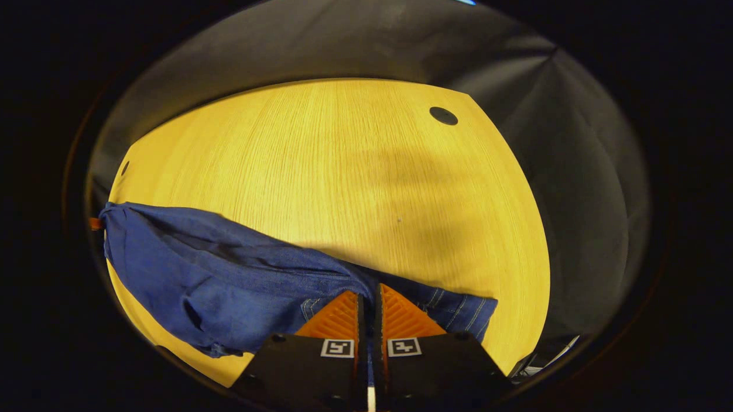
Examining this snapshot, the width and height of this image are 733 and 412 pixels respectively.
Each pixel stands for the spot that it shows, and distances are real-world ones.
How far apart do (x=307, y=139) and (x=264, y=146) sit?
6.3cm

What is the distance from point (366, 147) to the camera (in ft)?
0.777

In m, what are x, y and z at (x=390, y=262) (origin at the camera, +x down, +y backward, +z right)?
(0.065, -0.181, 0.024)

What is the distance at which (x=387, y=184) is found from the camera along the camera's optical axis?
0.218m

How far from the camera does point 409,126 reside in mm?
270

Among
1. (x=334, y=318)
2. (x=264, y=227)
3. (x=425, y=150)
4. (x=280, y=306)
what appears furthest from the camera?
(x=425, y=150)

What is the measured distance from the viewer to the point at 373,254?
182 mm

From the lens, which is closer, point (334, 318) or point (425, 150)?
point (334, 318)

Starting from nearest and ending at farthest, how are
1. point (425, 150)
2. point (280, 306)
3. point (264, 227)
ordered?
point (280, 306)
point (264, 227)
point (425, 150)

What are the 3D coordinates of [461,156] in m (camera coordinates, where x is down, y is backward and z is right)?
(-0.089, -0.258, 0.148)

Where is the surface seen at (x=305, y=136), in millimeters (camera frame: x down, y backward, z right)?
(-109, -233, -84)

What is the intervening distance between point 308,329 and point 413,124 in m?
0.318

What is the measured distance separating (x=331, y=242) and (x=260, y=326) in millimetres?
123

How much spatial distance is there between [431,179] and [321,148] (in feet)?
0.489

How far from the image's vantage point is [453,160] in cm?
25.2

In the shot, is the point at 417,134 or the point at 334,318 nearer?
the point at 334,318

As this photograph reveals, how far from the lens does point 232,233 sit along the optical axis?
0.507ft

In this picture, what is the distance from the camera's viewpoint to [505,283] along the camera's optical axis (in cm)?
17.8

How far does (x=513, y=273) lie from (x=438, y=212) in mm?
156

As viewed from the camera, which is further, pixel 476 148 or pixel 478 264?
pixel 476 148

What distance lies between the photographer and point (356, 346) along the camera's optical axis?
6.0 cm

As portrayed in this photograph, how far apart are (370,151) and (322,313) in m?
0.212

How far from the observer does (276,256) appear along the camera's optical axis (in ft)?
0.489
